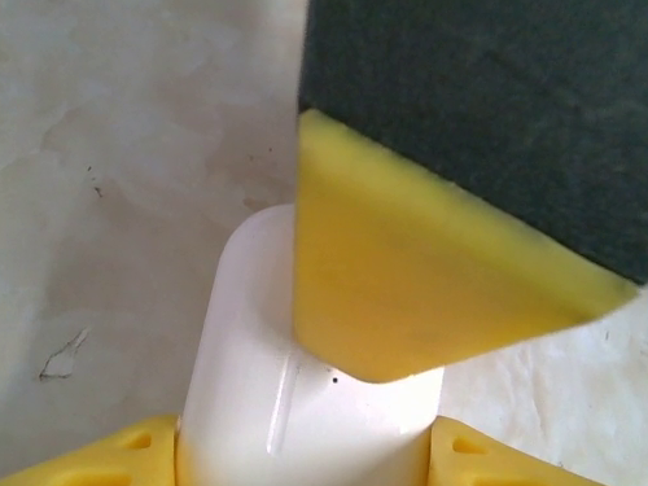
est. distance the point at (543, 433) to the case located at (281, 389) - 14.0cm
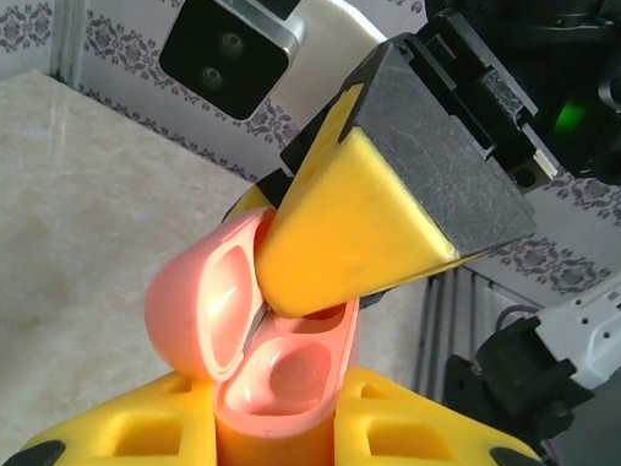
est. distance the case located at (270, 460) to the point at (609, 160) - 21.2cm
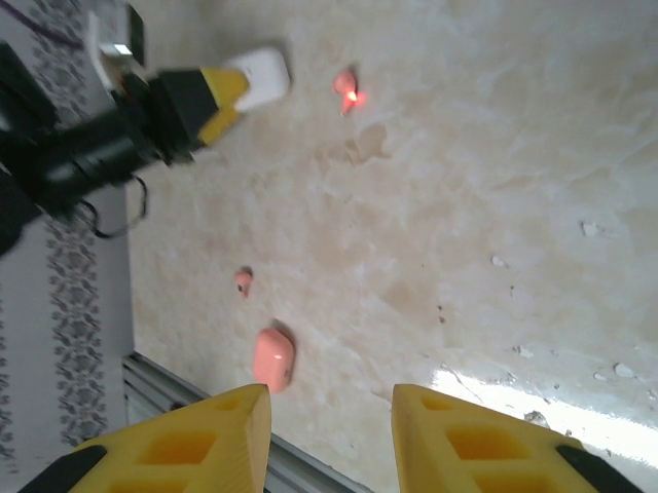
est. distance the salmon charging case located at (273, 357) to the point at (569, 357) - 24.4cm
